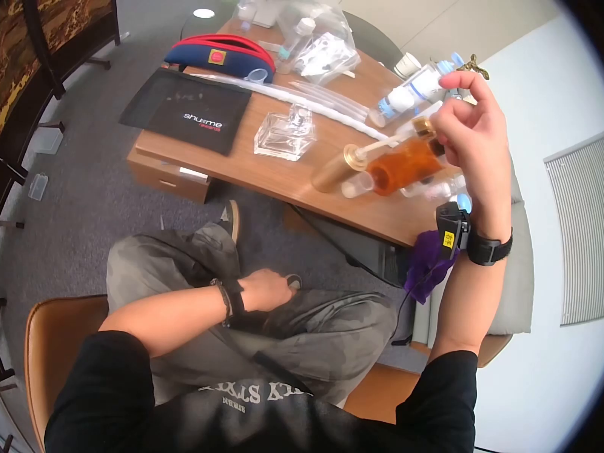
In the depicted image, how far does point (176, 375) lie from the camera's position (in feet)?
1.02

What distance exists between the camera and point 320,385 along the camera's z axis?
0.41 m

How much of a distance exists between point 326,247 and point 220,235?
0.50 meters

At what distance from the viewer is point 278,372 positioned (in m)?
0.43

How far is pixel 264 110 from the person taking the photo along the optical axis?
0.32 m

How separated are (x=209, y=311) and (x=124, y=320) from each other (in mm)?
136

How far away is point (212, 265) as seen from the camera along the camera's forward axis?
0.70m

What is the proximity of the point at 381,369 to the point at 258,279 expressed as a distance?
0.52m

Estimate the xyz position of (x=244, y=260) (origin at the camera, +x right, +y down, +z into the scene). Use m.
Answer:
(-0.219, 0.131, 0.869)

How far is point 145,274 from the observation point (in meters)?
0.31

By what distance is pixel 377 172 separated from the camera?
40.9 cm

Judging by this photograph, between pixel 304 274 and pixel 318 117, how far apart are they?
2.417ft

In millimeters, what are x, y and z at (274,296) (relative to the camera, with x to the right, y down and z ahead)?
(-48, 129, 410)

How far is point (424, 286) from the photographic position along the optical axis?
0.41 meters

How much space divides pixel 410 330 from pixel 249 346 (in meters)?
1.02

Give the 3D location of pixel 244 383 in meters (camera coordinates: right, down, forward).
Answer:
(-0.086, 0.255, 0.307)

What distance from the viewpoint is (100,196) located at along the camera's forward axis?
656 mm

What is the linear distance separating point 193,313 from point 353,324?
12.69 inches
